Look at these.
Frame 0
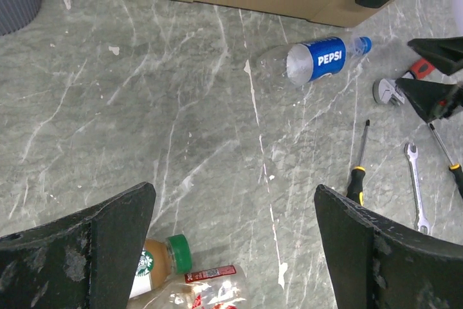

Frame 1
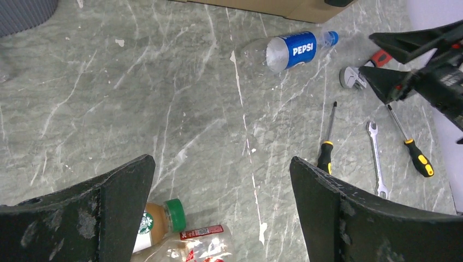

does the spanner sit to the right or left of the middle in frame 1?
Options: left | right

right

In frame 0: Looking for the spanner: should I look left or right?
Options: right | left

right

